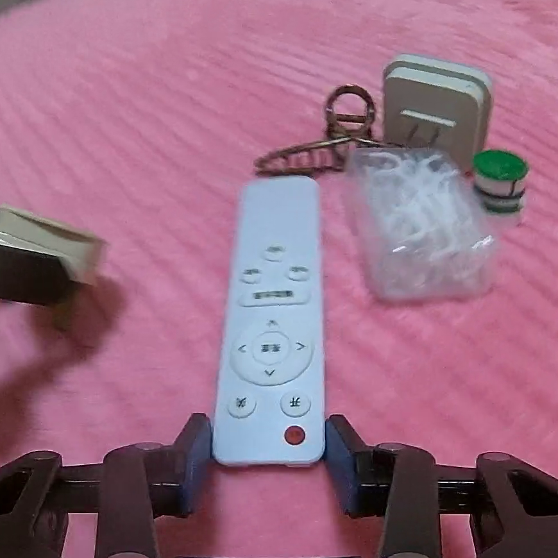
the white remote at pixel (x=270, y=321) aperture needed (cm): 3.7
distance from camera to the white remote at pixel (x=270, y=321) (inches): 6.9
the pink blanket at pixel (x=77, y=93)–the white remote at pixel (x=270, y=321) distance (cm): 30.0
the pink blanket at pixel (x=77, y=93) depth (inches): 13.8
